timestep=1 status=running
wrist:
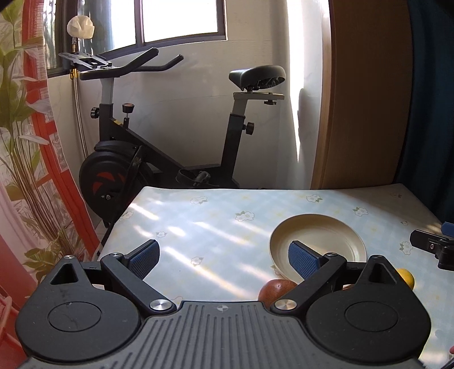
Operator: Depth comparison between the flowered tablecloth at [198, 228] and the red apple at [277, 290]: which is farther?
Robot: The flowered tablecloth
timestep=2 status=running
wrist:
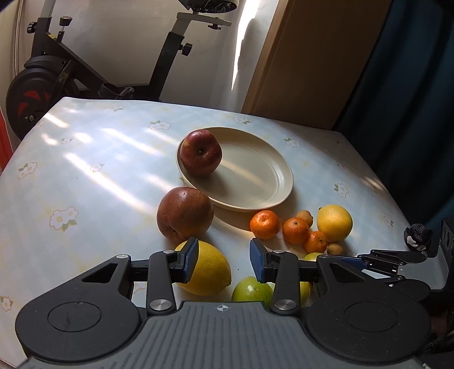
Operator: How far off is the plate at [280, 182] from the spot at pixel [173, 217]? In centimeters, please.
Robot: 21.1 cm
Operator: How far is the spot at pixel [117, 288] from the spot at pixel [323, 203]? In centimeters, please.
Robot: 36.7 cm
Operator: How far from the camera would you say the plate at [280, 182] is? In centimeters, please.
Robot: 35.4 cm
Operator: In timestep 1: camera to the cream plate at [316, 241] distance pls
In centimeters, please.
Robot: 38.8 cm
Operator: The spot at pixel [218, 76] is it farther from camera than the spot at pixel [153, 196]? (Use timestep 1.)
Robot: Yes
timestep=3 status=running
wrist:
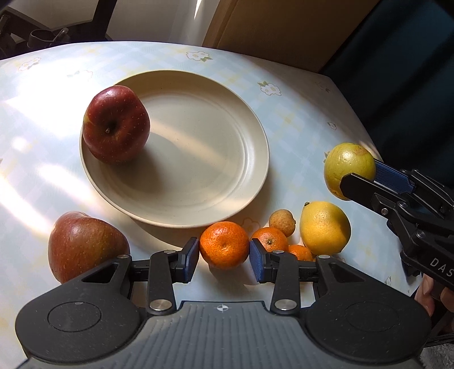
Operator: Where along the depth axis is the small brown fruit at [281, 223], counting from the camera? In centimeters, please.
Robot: 19.9 cm
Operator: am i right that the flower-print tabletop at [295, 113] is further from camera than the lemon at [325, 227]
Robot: Yes
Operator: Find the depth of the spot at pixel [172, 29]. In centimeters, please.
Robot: 73.2 cm
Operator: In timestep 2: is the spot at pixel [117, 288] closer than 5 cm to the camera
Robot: No
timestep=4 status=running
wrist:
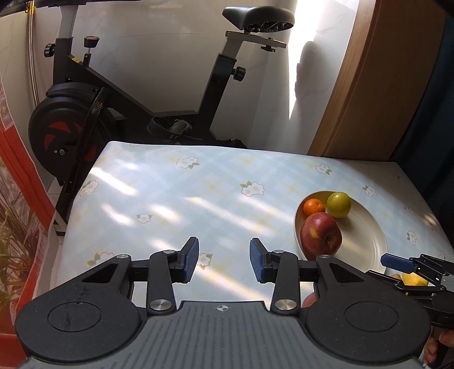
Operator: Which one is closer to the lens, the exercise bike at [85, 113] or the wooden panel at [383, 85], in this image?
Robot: The wooden panel
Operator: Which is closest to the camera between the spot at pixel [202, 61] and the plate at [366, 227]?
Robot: The plate at [366, 227]
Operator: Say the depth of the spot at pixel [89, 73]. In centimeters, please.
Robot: 52.0 cm
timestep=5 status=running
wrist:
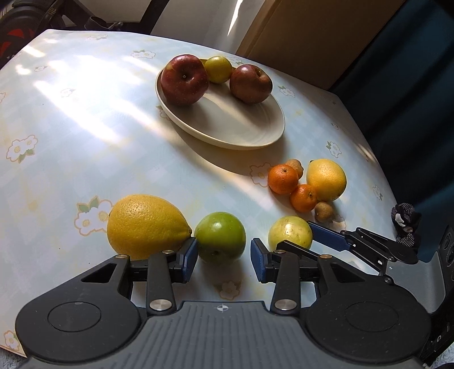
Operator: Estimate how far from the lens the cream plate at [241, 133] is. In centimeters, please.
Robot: 27.9 cm
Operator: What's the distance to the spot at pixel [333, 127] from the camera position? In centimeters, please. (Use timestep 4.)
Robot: 46.1 cm
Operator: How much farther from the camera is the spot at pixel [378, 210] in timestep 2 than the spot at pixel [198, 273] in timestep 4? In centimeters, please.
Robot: 13.2 cm
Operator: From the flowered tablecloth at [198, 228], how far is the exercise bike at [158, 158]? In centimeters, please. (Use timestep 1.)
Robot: 53.4 cm
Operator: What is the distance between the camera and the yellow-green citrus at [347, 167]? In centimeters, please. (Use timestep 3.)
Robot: 13.6 cm
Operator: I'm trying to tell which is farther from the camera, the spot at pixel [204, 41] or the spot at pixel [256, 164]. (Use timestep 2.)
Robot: The spot at pixel [204, 41]
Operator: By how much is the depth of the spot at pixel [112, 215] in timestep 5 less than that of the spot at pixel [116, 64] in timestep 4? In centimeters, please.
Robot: 60.6 cm
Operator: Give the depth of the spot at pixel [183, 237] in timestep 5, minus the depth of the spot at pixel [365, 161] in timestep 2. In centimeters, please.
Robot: -39.7 cm
